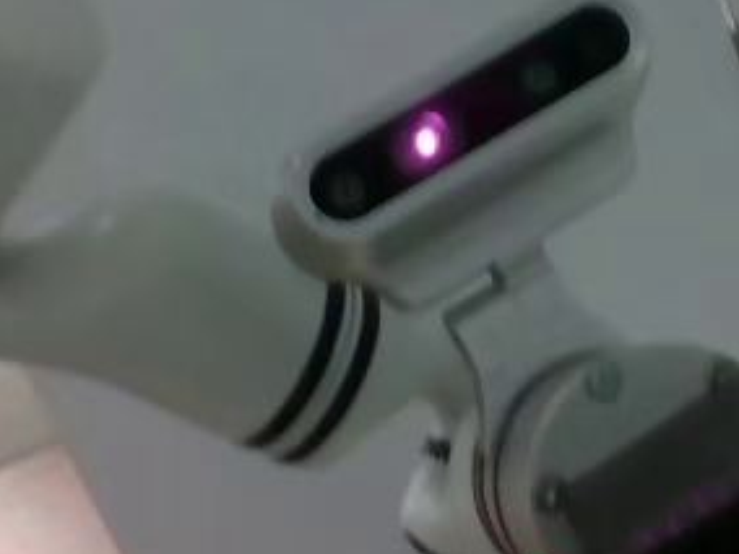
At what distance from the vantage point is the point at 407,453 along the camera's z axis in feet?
2.37

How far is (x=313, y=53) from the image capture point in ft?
2.31

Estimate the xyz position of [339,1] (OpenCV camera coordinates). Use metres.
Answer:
(-0.014, -0.122, 0.692)

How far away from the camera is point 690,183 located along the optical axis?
718mm

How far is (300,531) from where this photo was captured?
0.74 m

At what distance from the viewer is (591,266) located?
73.6 cm

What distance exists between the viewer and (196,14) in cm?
69.7

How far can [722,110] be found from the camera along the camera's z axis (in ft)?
2.30

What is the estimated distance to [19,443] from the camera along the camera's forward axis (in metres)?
2.48

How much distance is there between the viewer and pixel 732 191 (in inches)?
28.25
